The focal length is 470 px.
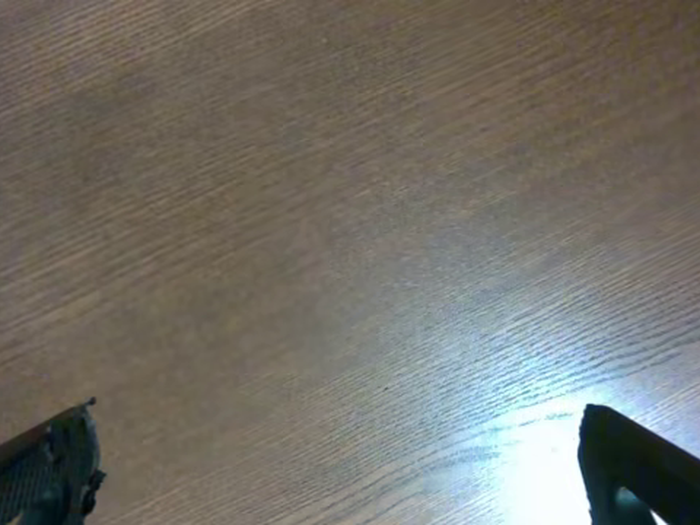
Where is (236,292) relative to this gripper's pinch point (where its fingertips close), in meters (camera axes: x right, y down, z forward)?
(-0.054, -0.019, 0.151)

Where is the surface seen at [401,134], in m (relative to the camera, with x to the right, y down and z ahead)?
(0.027, -0.068, 0.255)

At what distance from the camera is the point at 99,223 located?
0.23m

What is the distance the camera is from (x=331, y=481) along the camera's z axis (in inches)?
10.30

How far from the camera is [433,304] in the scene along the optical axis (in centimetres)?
26.5

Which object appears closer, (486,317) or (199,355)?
(199,355)

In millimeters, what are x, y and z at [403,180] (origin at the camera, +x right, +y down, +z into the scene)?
(28, -44, 257)

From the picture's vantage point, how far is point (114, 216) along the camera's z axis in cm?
23.2

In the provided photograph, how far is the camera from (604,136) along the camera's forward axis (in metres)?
0.28

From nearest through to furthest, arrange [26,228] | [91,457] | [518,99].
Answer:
1. [91,457]
2. [26,228]
3. [518,99]

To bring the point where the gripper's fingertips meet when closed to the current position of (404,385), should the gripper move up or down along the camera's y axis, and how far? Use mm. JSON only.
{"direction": "down", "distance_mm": 34}

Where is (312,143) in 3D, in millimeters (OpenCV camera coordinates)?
(-20, -62, 247)

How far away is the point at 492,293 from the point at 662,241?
0.11m

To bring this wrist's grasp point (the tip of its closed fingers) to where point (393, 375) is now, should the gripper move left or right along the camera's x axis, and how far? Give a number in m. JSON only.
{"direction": "right", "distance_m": 0.029}

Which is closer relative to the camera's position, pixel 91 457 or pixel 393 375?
pixel 91 457

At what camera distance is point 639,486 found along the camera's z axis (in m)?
0.08

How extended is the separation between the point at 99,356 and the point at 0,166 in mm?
106

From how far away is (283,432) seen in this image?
0.26 metres

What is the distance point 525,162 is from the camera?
26.8 cm

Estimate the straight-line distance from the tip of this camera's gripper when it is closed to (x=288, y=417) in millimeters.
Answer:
170

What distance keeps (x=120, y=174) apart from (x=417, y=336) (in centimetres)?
17.8

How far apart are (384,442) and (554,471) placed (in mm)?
106

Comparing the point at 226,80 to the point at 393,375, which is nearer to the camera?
the point at 226,80

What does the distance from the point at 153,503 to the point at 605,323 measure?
0.27m

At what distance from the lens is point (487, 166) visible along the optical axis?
0.868 feet

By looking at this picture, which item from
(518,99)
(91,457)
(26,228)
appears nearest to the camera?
(91,457)
